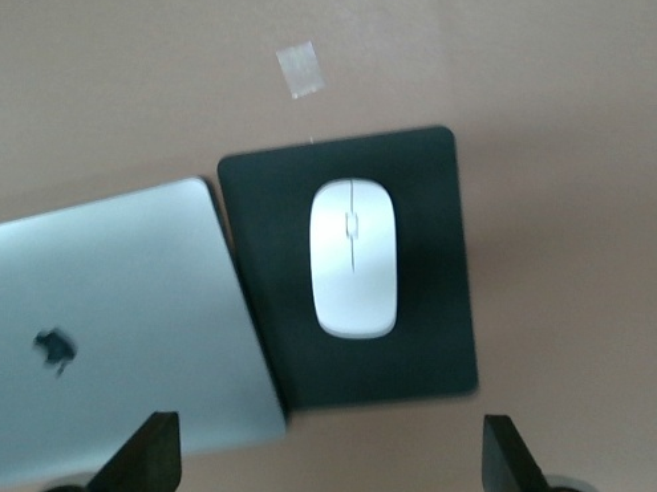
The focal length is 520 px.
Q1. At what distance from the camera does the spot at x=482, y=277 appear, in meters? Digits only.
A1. 0.361

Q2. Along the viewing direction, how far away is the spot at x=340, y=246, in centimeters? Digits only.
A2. 34.8

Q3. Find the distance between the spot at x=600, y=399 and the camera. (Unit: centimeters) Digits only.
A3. 38.0

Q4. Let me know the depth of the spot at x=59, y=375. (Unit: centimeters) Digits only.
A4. 41.0

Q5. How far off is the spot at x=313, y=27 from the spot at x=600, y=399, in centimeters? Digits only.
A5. 34.1

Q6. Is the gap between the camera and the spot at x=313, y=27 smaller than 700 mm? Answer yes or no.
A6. Yes.

